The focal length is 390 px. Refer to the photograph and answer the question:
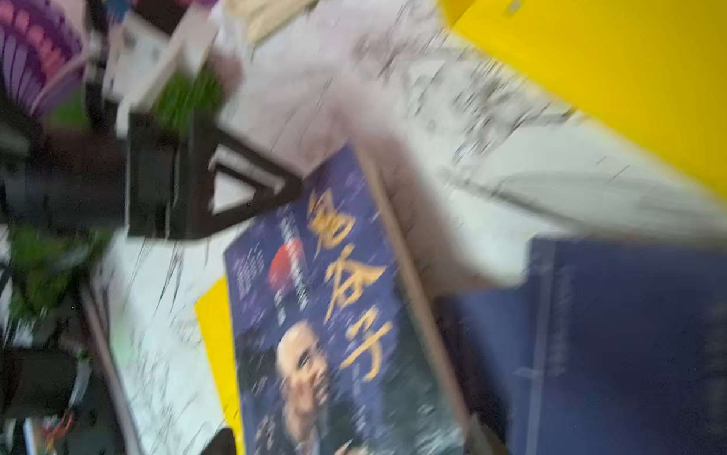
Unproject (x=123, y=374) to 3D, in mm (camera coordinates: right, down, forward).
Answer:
(-231, 132, 370)

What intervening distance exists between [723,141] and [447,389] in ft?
0.643

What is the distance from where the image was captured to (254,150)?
23.0 cm

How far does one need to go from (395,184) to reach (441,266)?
7.2 centimetres

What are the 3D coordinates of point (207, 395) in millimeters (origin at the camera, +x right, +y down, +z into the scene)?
(-130, 130, 323)

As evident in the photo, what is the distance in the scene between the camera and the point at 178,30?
0.235 meters

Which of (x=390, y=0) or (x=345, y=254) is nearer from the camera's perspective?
(x=345, y=254)

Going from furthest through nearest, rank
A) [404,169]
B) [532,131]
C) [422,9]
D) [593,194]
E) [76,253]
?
[76,253] > [422,9] > [404,169] > [532,131] > [593,194]

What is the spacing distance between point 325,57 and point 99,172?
0.246 metres

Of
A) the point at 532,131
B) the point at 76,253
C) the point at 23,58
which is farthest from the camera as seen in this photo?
the point at 23,58

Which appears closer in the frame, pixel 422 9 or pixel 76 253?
pixel 422 9

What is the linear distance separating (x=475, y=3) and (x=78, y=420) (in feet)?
1.610

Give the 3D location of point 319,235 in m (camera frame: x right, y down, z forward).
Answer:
(-0.031, 0.005, 0.269)

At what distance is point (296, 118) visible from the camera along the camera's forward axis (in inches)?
14.86

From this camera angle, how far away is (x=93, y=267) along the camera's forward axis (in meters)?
0.440

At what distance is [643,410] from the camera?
177mm

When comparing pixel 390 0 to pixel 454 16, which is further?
pixel 390 0

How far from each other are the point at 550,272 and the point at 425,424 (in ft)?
0.315

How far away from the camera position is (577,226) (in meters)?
0.249

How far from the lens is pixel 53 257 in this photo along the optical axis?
1.375 feet

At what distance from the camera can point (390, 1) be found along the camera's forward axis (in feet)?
1.225

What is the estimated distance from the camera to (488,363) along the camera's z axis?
0.709 feet

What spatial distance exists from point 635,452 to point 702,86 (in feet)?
0.636
